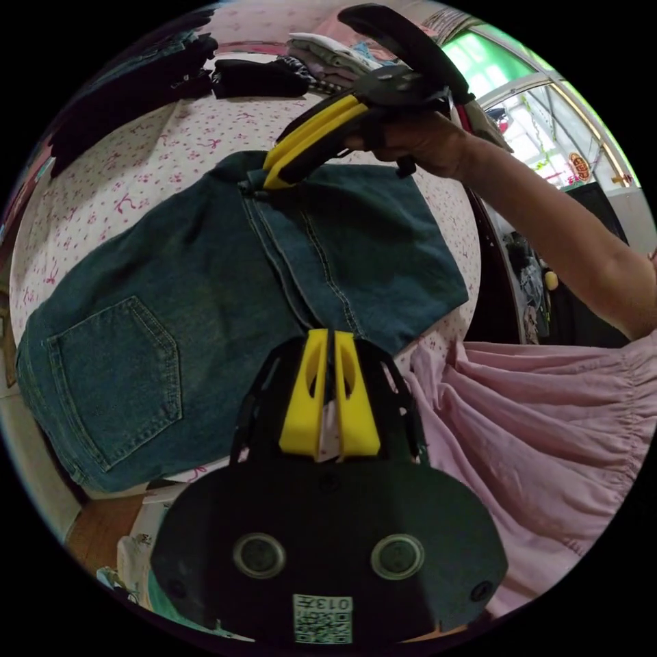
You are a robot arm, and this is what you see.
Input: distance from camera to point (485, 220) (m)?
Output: 0.467 m
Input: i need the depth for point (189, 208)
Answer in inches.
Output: 5.1 in
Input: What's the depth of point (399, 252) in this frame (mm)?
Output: 233 mm
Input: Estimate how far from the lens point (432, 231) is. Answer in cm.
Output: 26.8 cm
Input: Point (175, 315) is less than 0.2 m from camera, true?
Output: yes
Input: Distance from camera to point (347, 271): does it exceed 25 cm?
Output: no
